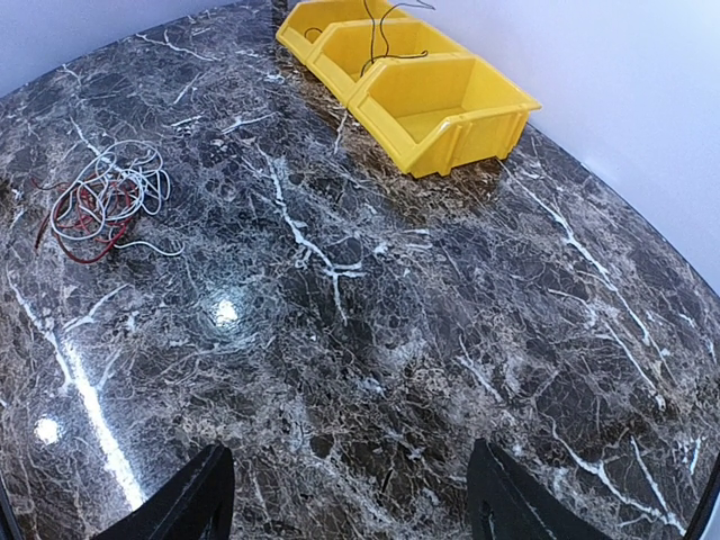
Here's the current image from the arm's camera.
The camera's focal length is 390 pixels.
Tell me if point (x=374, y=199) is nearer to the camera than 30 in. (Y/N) Y.
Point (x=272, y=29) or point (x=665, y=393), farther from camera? point (x=272, y=29)
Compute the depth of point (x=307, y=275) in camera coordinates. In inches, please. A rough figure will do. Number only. 12
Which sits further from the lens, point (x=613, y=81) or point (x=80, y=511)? point (x=613, y=81)
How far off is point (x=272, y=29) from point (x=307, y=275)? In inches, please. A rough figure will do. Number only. 21
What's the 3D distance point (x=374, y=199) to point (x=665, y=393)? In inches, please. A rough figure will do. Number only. 14
